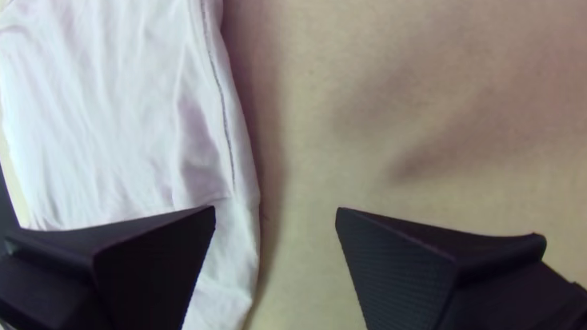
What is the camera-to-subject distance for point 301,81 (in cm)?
12.4

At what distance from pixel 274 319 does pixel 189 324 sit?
4.20 inches

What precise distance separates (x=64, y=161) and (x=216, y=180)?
226 mm

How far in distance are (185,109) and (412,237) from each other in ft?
0.44

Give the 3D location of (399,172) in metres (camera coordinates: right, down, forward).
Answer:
(0.050, 0.004, 0.122)

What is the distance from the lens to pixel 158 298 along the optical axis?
0.229ft

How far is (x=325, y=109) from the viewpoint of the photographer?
0.12 meters

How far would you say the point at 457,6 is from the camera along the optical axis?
0.291 ft

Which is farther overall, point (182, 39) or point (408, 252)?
point (182, 39)

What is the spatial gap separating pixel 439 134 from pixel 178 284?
121 millimetres

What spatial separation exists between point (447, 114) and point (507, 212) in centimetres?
6.4

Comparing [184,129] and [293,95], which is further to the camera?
[184,129]

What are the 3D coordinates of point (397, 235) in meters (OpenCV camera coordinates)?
(0.029, 0.020, 0.072)

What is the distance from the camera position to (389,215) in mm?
130

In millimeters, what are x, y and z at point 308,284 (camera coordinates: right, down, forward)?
(10, 76, 161)

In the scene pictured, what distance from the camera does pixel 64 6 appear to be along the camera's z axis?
0.17m

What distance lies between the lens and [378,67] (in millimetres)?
110

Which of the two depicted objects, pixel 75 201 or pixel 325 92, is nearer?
pixel 325 92

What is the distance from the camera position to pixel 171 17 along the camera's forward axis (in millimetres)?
133

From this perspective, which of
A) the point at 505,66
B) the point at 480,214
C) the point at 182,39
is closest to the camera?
the point at 505,66

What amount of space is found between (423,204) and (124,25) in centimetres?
21.6

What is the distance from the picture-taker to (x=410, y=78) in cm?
10.7

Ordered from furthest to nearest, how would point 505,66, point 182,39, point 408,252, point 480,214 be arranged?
1. point 182,39
2. point 480,214
3. point 505,66
4. point 408,252
